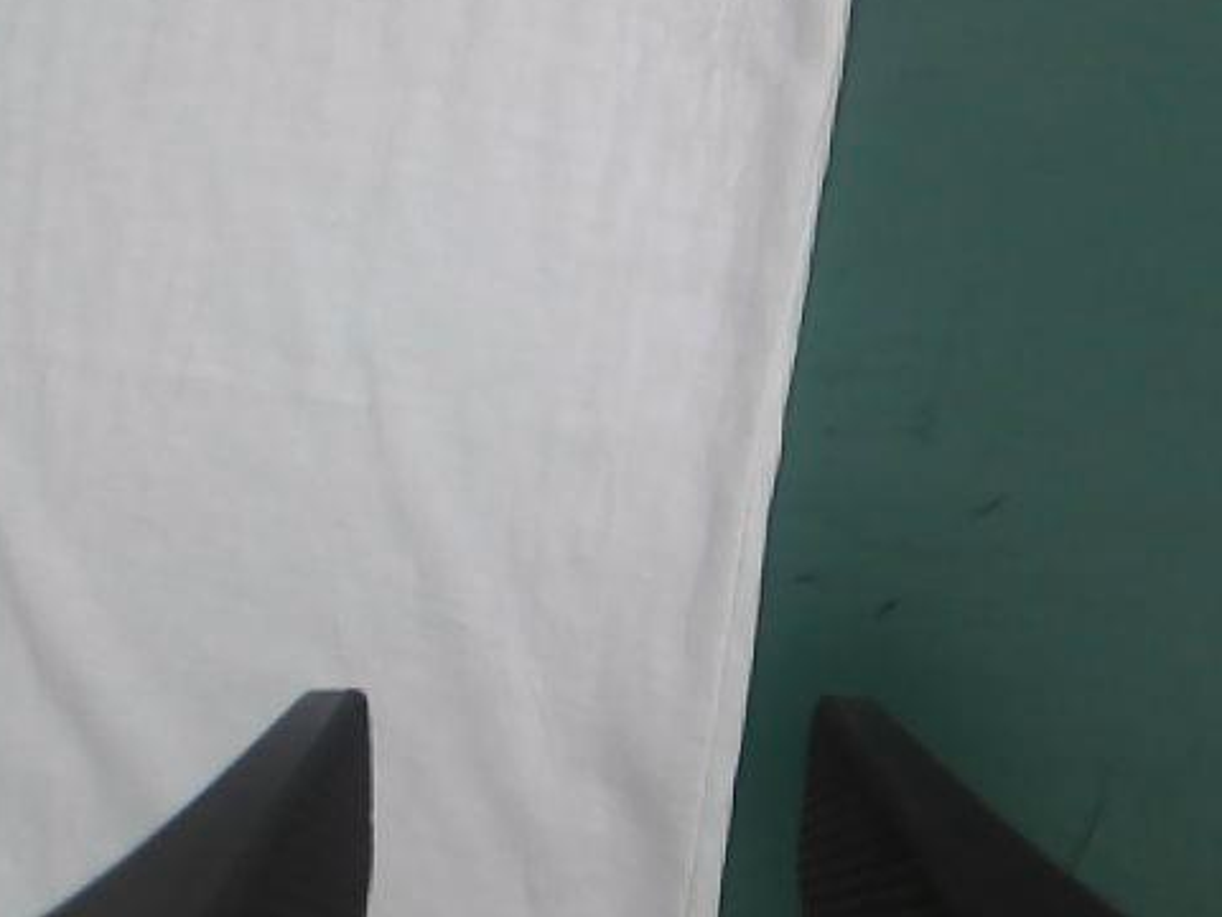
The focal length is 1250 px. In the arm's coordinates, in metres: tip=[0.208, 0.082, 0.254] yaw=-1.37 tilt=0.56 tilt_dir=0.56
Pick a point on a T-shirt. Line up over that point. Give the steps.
T-shirt: at (271, 284)
Going straight down, the gripper lands at: (736, 712)
Offset right in the picture ≈ -0.120 m
Offset up in the picture ≈ 0.106 m
Picture right, in the arm's axes = (cos(yaw), sin(yaw)) = (cos(-1.37), sin(-1.37)) = (0.199, -0.980)
Picture up, in the arm's axes = (-sin(yaw), cos(yaw)) = (0.980, 0.199)
Move = offset right * picture right + offset up * picture up = -0.120 * (0.199, -0.980) + 0.106 * (0.980, 0.199) = (0.080, 0.139) m
New position = tip + move = (0.208, 0.082) + (0.080, 0.139) = (0.288, 0.221) m
Distance to move = sqrt(0.080^2 + 0.139^2) = 0.160 m
Lined up before moving (within 0.02 m)? 0.160 >= 0.02, so no
